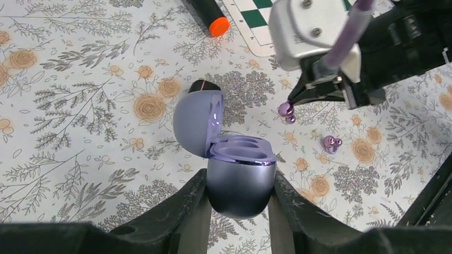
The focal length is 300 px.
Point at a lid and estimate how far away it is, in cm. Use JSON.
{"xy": [198, 112], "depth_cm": 10.9}
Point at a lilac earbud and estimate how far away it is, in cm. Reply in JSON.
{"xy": [332, 142], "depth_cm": 43.7}
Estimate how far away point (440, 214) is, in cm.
46.1
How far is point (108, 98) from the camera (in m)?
0.37
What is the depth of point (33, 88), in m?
0.35
